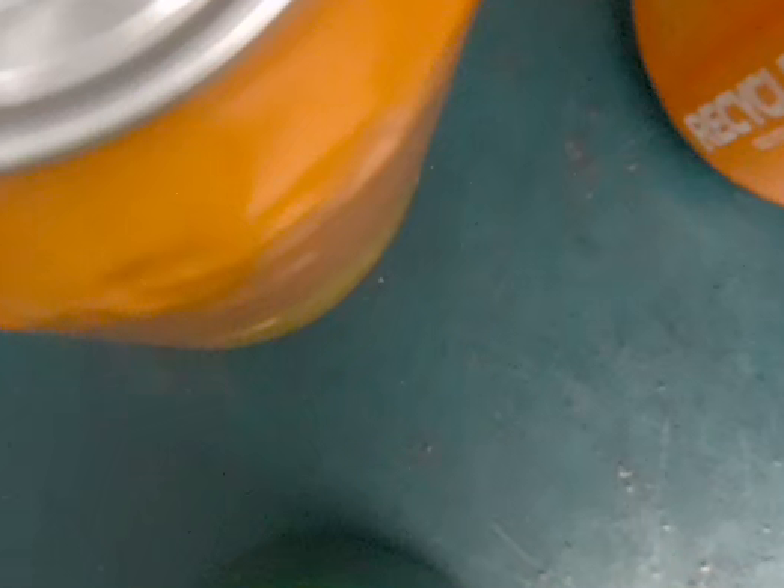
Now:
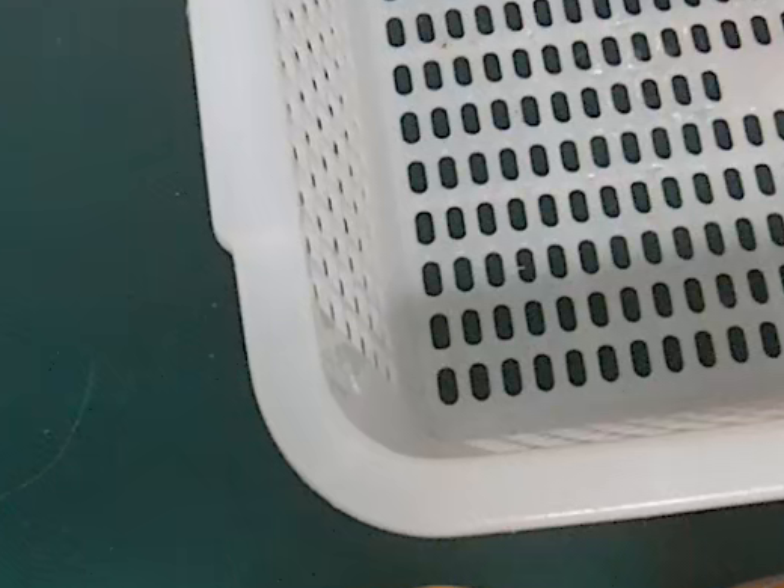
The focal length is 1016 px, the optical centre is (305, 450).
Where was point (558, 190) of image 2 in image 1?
out of view
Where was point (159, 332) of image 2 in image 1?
out of view
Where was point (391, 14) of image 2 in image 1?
out of view
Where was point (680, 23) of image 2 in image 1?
out of view
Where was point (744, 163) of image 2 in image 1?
out of view
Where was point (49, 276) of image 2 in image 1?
out of view
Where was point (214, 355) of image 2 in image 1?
out of view
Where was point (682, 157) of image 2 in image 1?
out of view
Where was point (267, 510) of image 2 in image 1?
out of view
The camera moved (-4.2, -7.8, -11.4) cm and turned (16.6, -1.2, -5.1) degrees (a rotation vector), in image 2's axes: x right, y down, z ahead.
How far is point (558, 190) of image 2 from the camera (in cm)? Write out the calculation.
Match in image 1: out of view, so can't triangulate
Depth ≈ 30.9 cm
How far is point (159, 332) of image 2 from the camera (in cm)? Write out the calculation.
Match in image 1: out of view, so can't triangulate
Depth ≈ 31.3 cm
